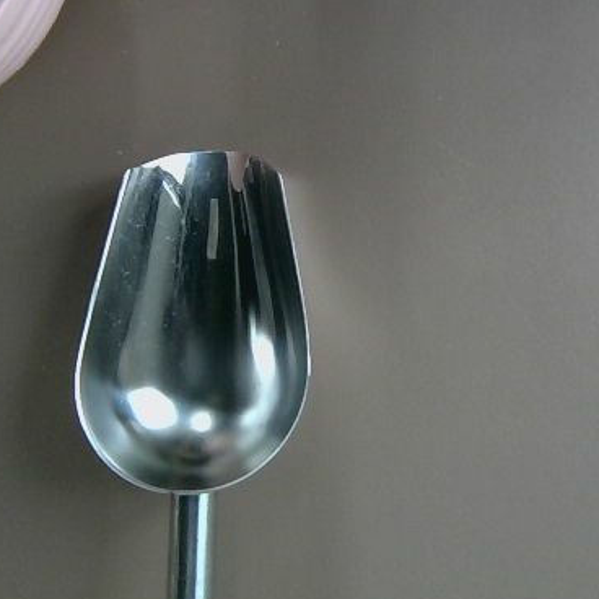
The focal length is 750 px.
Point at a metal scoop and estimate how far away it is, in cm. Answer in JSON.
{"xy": [192, 367], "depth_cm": 33.1}
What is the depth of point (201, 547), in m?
0.31
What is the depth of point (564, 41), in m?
0.34
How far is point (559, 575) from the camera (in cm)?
34.6
